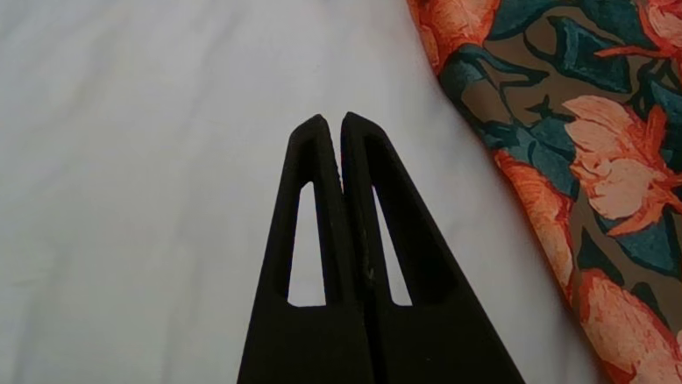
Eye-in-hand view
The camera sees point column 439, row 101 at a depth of 30.2 cm.
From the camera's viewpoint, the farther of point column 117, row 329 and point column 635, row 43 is point column 635, row 43.
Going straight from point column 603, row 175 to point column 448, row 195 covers 7.2 cm.
